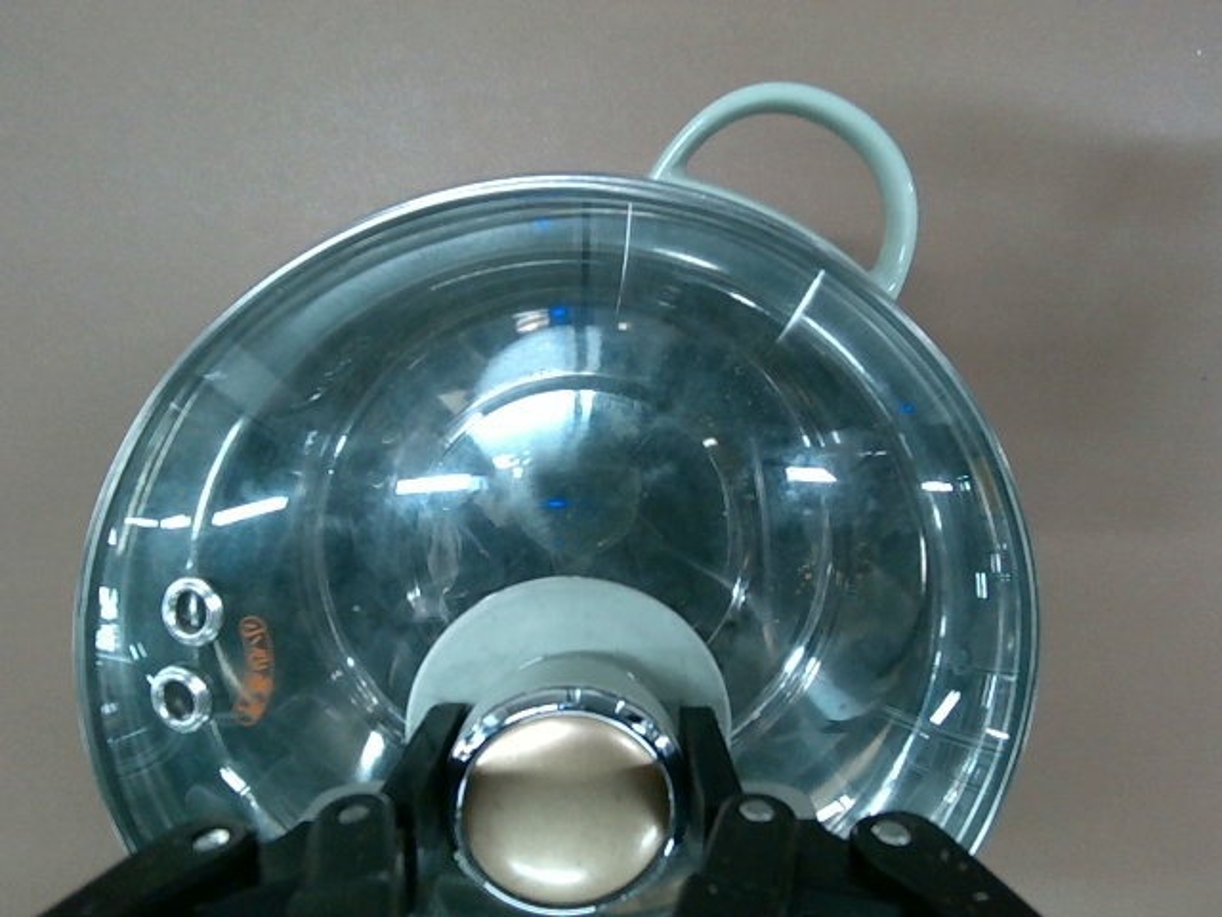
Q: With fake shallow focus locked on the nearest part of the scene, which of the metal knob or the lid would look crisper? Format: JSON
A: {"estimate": "the metal knob"}
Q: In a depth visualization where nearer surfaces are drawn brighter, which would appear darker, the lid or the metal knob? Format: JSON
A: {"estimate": "the lid"}
